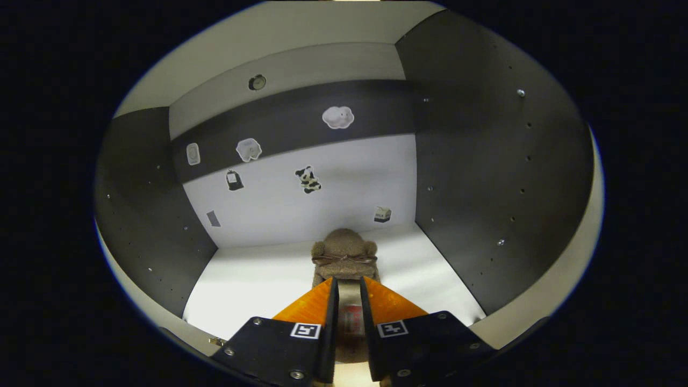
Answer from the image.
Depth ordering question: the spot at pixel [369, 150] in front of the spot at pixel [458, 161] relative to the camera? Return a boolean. false
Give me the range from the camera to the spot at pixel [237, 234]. 36.2 cm
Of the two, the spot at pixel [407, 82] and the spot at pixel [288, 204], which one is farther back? the spot at pixel [288, 204]
